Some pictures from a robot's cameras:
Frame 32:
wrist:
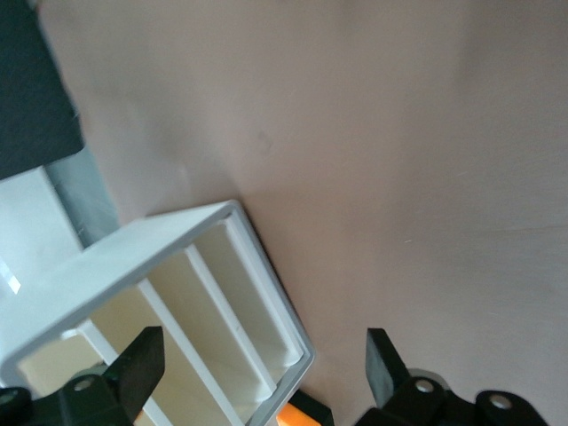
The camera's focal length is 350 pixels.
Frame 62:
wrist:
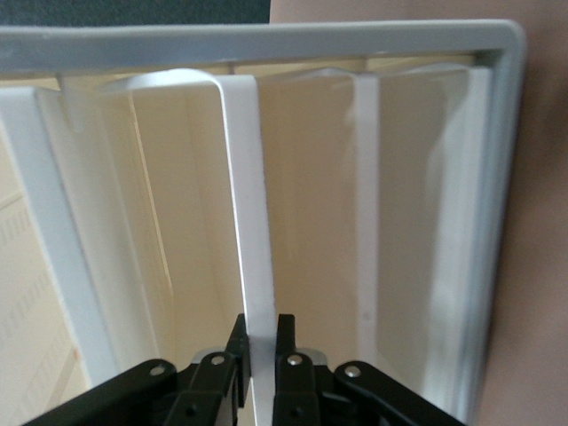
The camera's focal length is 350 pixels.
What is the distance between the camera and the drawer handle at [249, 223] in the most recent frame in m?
The camera's distance to the drawer handle at [249, 223] in the most recent frame comes out to 0.124 metres.
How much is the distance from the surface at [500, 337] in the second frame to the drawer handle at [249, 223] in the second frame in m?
Going straight from the surface at [500, 337] in the second frame to the drawer handle at [249, 223] in the second frame covers 0.192 metres.
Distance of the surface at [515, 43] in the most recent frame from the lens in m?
From where the picture was taken, the surface at [515, 43] in the most recent frame is about 0.167 metres away.
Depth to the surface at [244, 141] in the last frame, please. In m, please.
The range from the camera to the surface at [244, 141] in the last frame is 0.115 metres.
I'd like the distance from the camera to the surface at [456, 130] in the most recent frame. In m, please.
Seen from the camera, the surface at [456, 130] in the most recent frame lies at a depth of 0.197 metres.
